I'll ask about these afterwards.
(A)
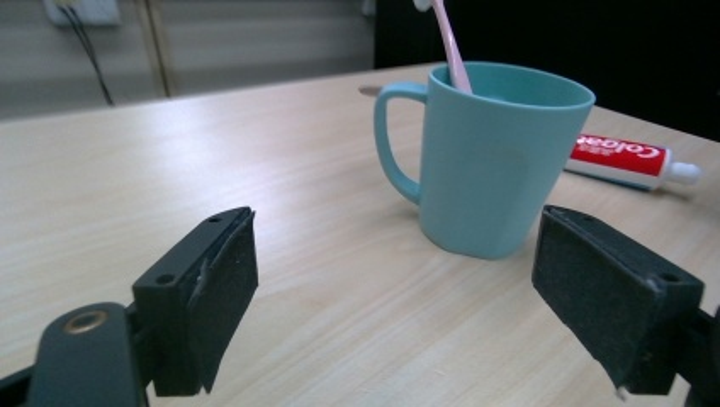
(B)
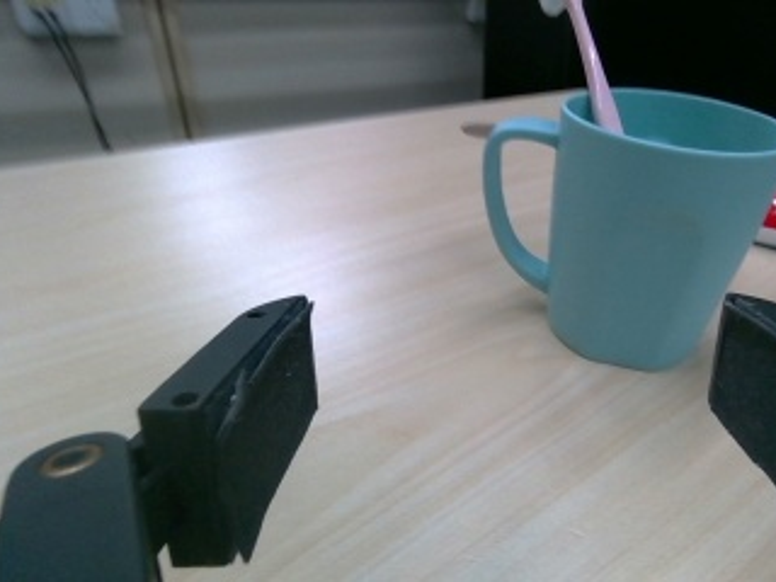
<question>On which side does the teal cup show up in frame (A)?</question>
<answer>right</answer>
